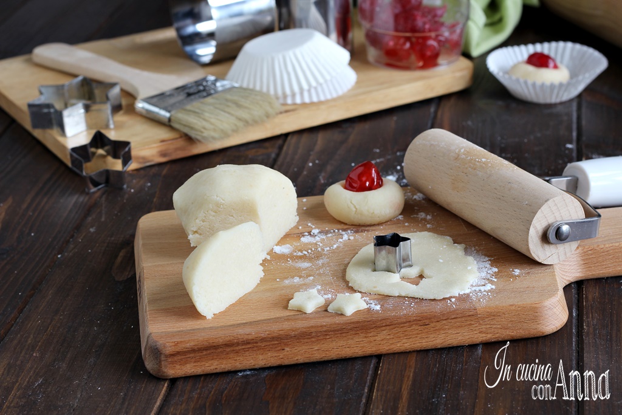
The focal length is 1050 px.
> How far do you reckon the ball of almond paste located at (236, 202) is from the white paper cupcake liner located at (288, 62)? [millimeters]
186 millimeters.
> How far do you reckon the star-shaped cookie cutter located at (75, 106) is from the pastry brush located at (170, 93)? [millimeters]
63 millimeters.
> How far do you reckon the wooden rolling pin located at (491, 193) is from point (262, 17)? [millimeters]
285 millimeters.
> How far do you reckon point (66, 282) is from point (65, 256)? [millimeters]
26 millimeters.
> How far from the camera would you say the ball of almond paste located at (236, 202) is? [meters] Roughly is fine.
0.52 meters.
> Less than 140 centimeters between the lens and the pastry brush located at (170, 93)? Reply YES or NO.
YES.
